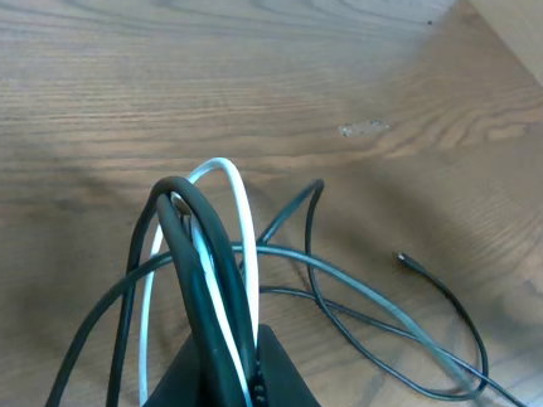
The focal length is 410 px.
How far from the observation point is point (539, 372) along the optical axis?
41.8cm

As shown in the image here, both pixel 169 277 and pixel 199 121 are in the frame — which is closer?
pixel 169 277

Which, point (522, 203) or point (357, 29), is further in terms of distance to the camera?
point (357, 29)

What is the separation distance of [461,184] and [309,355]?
0.321 m

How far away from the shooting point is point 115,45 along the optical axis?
0.387 m

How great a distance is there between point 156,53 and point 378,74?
1.011 feet

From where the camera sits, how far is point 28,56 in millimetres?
337

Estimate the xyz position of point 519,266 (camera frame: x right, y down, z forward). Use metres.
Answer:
(0.280, 0.072, 0.489)

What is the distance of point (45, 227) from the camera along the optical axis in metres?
0.274

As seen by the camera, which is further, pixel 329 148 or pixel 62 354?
pixel 329 148

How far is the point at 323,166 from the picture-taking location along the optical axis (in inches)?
16.88

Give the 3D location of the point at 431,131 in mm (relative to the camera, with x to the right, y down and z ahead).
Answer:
(207, -94, 554)

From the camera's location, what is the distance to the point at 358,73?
54.9 cm

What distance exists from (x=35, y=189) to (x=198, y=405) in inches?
10.83

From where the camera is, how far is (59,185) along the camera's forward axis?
0.293 m

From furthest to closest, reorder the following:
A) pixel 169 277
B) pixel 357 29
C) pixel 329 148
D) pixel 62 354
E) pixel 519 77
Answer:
pixel 519 77 → pixel 357 29 → pixel 329 148 → pixel 169 277 → pixel 62 354

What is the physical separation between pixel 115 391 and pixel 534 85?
0.857m

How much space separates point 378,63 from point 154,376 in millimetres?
501

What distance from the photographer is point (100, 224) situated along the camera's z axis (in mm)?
293

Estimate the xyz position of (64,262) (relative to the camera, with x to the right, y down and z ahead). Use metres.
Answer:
(-0.142, 0.041, 0.268)

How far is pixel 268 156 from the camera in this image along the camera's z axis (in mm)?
402

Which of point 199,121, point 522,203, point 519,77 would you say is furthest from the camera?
point 519,77

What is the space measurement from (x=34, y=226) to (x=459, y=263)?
0.404 metres
